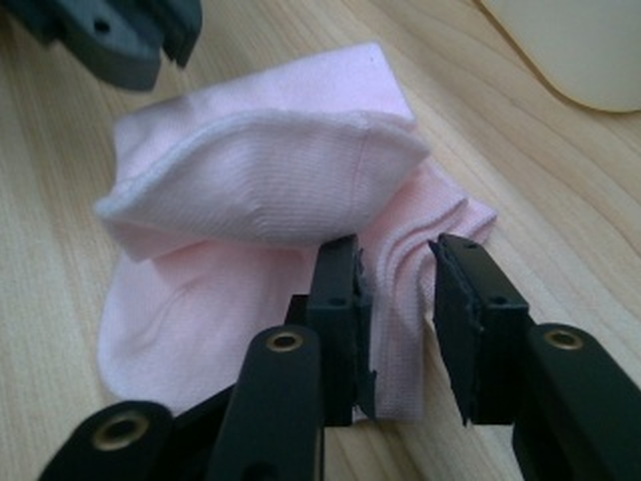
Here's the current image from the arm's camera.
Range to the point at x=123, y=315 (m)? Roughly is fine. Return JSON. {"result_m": 0.10}
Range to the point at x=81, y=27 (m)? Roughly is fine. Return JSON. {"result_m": 0.09}
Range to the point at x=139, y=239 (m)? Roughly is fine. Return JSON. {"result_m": 0.09}
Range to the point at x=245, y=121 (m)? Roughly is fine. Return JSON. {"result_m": 0.08}
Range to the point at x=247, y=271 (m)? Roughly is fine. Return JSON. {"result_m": 0.10}
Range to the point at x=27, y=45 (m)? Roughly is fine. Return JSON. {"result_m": 0.17}
